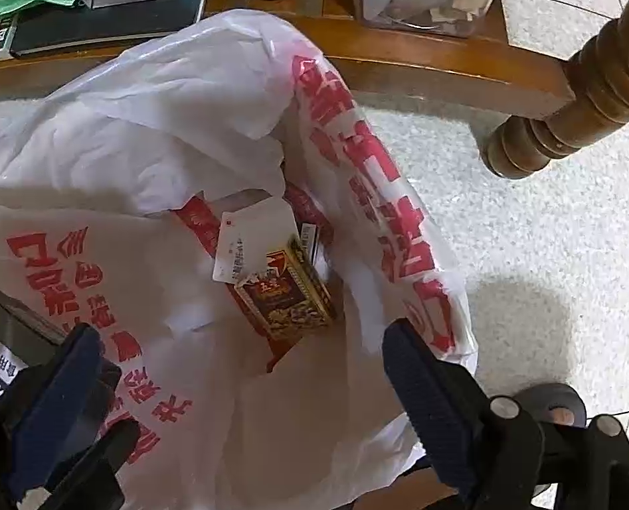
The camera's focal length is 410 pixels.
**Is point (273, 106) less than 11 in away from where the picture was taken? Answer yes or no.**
yes

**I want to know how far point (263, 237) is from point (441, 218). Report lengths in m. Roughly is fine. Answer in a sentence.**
A string stretched from point (263, 237) to point (441, 218) would measure 0.17 m.

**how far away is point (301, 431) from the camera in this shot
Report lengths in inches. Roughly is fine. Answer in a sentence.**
The estimated depth of point (301, 431) from the camera is 8 in.

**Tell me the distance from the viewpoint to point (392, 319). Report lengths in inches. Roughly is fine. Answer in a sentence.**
The distance between the lens and point (392, 319) is 9 in.

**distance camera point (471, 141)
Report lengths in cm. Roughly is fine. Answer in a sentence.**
In this image, the depth of point (471, 141) is roughly 37 cm.

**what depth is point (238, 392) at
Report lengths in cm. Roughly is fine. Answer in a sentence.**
Seen from the camera, point (238, 392) lies at a depth of 25 cm.

